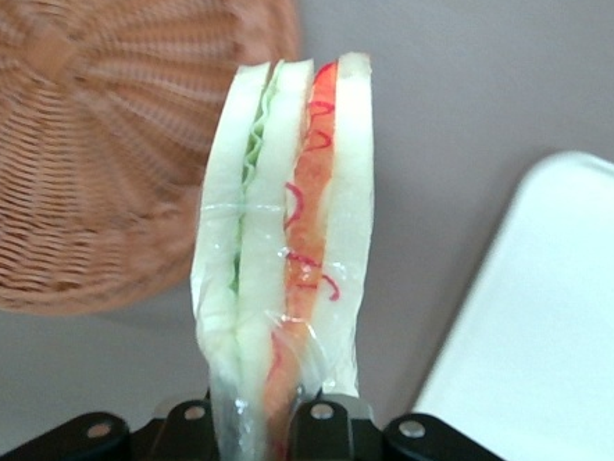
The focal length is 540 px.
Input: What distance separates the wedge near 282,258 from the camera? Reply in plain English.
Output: The estimated depth of the wedge near 282,258 from the camera is 0.148m.
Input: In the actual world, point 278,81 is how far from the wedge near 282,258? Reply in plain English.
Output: The straight-line distance between point 278,81 and the wedge near 282,258 is 0.070m.
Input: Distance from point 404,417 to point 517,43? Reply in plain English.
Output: The direct distance between point 517,43 and point 404,417 works out to 0.271m.
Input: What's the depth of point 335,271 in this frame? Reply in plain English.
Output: The estimated depth of point 335,271 from the camera is 0.149m.
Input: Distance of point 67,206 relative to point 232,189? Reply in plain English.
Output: Measured point to point, point 232,189 and point 67,206 are 0.223m apart.
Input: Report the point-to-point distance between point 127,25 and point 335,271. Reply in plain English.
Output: Point 335,271 lies at a distance from point 127,25 of about 0.233m.
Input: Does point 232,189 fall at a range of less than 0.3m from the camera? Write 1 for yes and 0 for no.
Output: 1
